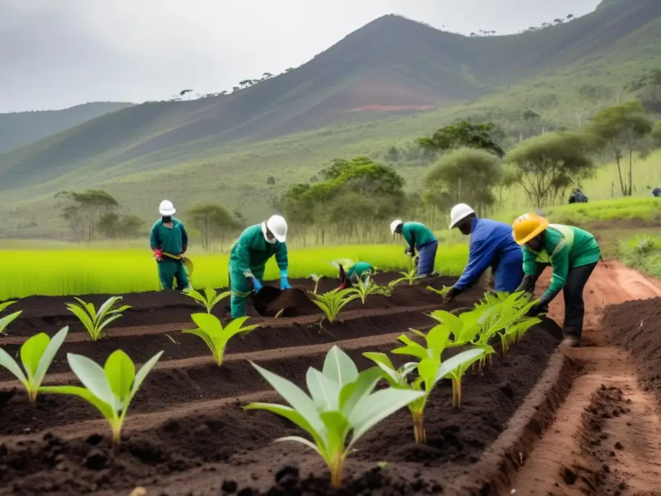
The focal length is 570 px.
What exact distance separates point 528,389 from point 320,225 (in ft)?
47.5

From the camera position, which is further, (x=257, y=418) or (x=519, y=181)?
(x=519, y=181)

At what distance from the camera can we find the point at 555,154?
18.0 m

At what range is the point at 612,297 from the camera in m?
8.98

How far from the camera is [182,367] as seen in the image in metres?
3.44

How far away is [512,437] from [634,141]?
19.6m

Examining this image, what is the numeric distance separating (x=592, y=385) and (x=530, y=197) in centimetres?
1525

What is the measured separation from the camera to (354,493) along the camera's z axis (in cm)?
156

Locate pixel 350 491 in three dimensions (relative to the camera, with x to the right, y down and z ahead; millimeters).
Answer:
(54, 666, 1556)

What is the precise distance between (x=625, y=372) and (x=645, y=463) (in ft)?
7.21

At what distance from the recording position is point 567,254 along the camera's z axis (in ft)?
17.2

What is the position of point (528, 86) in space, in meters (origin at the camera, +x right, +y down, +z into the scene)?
(15.24, -12.40, 43.81)

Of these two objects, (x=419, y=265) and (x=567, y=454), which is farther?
(x=419, y=265)

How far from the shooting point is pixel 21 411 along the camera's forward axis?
2543mm

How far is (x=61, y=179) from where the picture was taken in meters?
36.5

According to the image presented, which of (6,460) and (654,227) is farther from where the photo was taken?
(654,227)

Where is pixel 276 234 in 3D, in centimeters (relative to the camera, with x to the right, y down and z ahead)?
(-56, -14, 586)

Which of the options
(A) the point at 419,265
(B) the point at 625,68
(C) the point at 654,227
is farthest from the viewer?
(B) the point at 625,68

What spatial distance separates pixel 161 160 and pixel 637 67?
108ft

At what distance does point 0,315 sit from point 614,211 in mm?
13107

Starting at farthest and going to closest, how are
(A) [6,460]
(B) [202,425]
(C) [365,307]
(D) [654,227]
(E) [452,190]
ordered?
(E) [452,190] > (D) [654,227] > (C) [365,307] > (B) [202,425] > (A) [6,460]

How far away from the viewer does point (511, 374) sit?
339 centimetres

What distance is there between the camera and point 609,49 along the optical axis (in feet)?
147
